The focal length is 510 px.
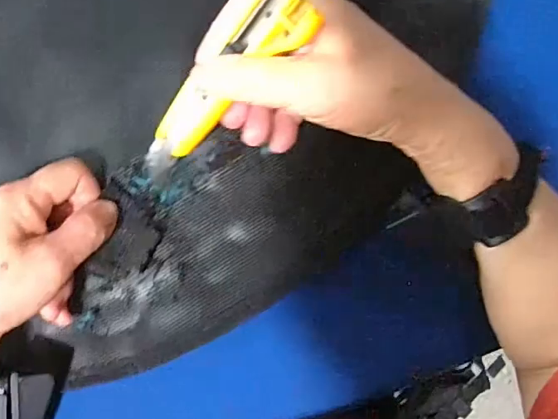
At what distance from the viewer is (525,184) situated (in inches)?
10.76

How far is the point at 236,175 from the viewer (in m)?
0.338

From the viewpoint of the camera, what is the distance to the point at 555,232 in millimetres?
274

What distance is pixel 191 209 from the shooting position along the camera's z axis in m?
0.332

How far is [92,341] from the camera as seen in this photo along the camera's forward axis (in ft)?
1.051

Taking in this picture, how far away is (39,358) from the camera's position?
1.027ft

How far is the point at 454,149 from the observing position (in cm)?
25.4

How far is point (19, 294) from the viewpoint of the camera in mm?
244

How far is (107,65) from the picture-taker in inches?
12.74
